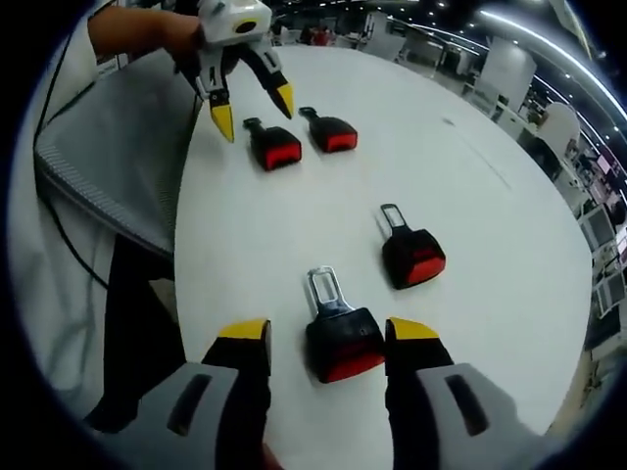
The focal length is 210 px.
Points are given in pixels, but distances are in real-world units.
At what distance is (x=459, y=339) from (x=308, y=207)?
215 millimetres

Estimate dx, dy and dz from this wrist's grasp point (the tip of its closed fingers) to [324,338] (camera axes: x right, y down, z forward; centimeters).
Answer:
(0.0, 0.6, 0.3)

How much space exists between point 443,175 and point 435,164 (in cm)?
2.6

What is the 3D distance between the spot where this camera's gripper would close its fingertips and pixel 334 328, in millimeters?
9

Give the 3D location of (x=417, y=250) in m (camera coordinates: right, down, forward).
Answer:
(0.086, 0.011, 0.168)

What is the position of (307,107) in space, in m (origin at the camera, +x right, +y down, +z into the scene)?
(-0.024, -0.258, 0.354)

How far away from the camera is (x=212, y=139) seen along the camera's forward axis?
285mm

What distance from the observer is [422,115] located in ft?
1.431

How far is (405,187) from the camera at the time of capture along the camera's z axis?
26.8 centimetres

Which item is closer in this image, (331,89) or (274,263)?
(274,263)

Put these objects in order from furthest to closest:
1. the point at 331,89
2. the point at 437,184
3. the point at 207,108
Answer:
the point at 331,89 > the point at 207,108 > the point at 437,184

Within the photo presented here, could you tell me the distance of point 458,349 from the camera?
14.9 centimetres

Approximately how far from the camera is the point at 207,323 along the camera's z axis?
14.1cm

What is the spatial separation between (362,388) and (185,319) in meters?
0.154

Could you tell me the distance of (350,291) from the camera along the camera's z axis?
175 mm

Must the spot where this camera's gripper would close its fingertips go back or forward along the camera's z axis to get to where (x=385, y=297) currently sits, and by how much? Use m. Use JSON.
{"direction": "forward", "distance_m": 0.049}

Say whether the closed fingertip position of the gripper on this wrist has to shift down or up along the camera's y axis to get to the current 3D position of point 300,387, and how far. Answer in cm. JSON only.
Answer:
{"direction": "down", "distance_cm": 4.9}

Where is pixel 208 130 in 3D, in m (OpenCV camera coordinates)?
(-0.201, -0.193, 0.302)

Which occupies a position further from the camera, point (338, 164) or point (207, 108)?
point (207, 108)

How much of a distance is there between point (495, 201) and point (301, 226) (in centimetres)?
39.5

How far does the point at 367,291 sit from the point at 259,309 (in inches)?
3.70

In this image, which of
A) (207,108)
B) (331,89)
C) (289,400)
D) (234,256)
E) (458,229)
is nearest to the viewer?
(289,400)

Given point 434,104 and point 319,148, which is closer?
point 319,148

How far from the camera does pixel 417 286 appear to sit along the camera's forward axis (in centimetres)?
18.3

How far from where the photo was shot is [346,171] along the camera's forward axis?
0.879 ft

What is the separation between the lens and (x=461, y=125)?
0.466 metres

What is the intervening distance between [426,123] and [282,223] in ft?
1.474
